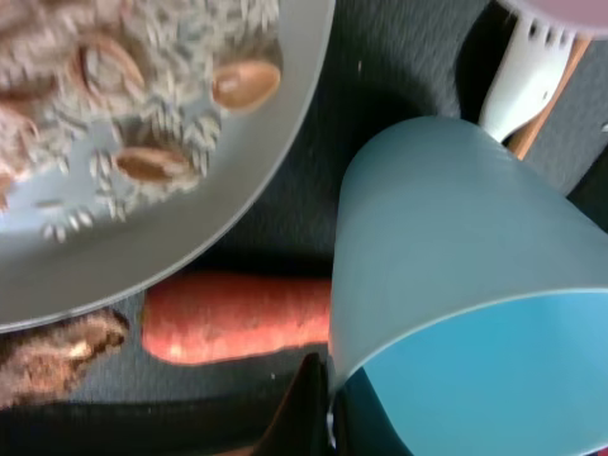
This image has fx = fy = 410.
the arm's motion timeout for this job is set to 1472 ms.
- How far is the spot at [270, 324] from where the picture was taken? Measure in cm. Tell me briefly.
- About 14.6 cm from the camera.
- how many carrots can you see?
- there's one carrot.
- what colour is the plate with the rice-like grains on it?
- light grey
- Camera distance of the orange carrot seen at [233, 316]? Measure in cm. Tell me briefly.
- Looks like 14.0 cm.
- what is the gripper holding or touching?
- a light blue cup
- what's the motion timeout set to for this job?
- it's set to 1472 ms.
